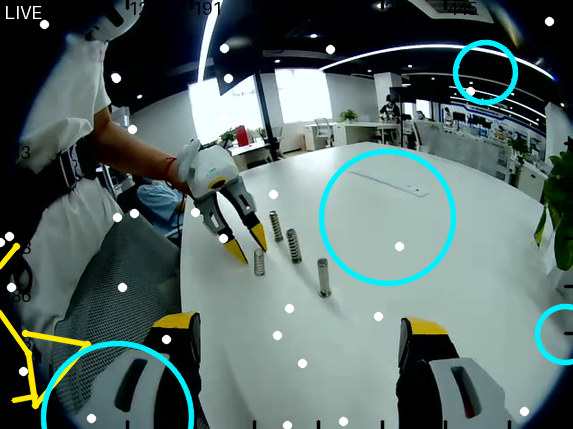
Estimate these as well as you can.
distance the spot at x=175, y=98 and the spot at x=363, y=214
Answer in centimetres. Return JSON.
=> {"estimate_cm": 456.6}
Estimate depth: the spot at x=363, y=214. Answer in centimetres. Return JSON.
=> {"estimate_cm": 38.2}
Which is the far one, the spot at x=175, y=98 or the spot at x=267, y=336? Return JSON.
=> {"estimate": "spot at x=175, y=98"}
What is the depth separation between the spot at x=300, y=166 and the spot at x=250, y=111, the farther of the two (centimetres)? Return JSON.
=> {"estimate_cm": 292.0}
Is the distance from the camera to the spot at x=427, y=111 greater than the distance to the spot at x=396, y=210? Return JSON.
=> {"estimate": true}
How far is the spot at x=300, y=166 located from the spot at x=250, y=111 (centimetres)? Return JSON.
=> {"estimate_cm": 395.2}
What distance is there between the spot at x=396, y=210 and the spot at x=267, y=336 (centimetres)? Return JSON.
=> {"estimate_cm": 35.8}
